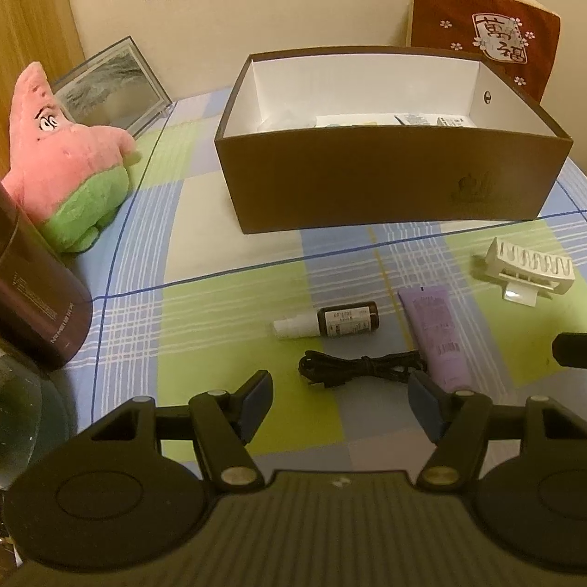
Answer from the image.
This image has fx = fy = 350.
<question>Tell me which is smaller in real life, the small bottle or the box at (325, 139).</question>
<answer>The small bottle</answer>
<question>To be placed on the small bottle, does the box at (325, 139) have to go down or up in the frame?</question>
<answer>Down</answer>
